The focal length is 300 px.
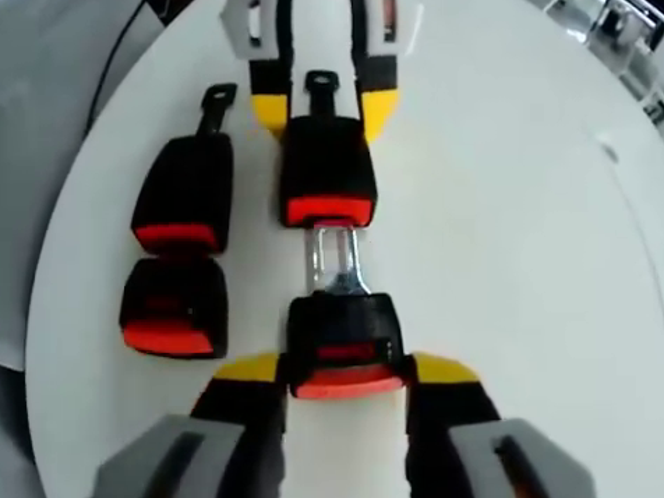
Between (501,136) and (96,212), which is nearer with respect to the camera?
(96,212)

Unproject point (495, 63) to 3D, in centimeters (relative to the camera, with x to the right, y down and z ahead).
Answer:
(21.7, -24.0, 28.8)

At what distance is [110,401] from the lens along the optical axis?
11.2 cm

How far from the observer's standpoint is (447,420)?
66mm

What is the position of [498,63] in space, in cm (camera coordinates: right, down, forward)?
(22.4, -24.3, 29.0)

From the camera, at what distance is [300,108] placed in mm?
207

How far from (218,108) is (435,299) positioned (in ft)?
0.659

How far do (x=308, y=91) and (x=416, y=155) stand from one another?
100mm

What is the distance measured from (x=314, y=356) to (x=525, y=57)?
51.4cm

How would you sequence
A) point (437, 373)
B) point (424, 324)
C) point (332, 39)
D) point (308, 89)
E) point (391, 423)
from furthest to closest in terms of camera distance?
point (332, 39) → point (308, 89) → point (424, 324) → point (391, 423) → point (437, 373)

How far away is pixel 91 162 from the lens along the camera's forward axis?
173mm

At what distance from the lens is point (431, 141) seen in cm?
20.5

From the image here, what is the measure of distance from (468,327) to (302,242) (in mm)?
105

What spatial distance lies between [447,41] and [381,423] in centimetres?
41.4

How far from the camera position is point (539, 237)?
0.584 ft

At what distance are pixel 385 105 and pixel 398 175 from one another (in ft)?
0.162

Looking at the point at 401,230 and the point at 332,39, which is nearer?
the point at 401,230

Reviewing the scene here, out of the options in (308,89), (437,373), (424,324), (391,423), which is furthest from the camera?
(308,89)

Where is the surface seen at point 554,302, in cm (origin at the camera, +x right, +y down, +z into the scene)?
(15.1, 4.0, 15.8)

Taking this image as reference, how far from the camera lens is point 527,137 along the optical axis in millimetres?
226

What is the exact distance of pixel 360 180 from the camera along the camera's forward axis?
14.7 centimetres

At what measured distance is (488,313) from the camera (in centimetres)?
15.3
